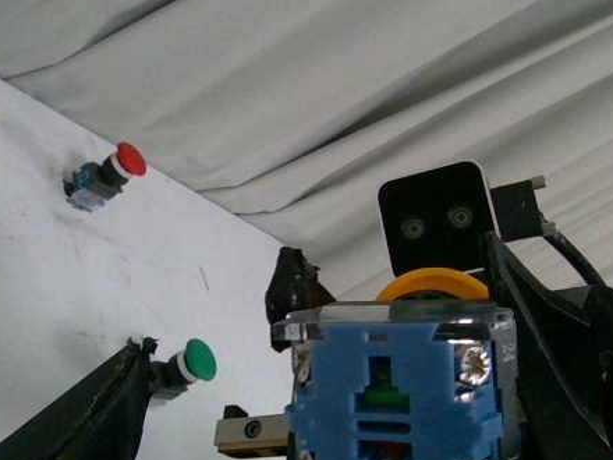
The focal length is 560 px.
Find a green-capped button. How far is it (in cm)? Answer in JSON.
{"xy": [198, 358], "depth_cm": 46.2}
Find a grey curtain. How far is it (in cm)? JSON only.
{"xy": [460, 14], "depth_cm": 64.4}
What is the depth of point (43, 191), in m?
0.52
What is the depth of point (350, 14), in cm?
59.5
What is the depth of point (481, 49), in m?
0.71
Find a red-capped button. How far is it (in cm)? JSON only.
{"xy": [127, 161], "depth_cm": 52.9}
